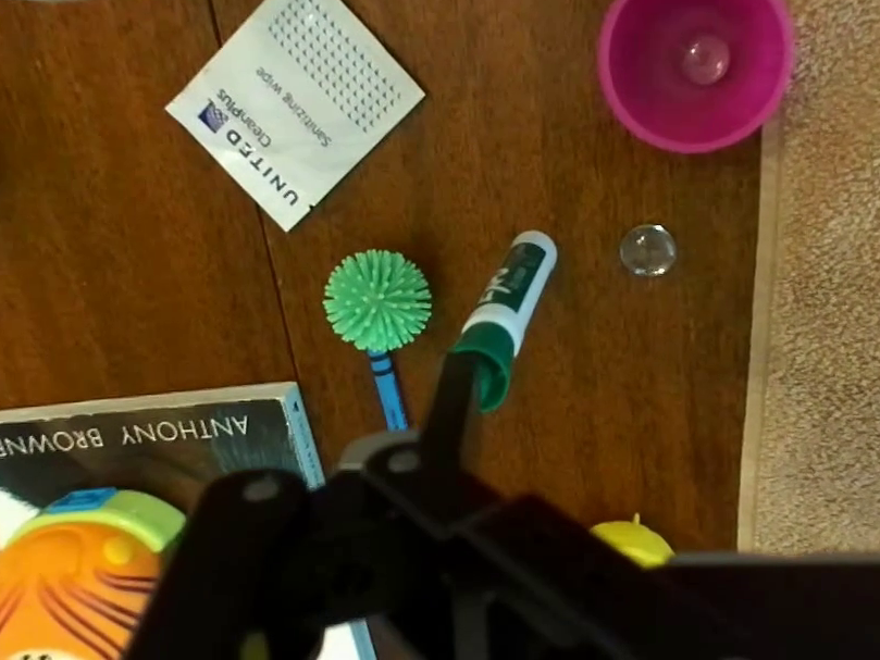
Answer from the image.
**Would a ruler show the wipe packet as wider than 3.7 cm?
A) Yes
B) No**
A) Yes

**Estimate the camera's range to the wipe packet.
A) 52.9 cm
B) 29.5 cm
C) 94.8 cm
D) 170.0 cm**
B) 29.5 cm

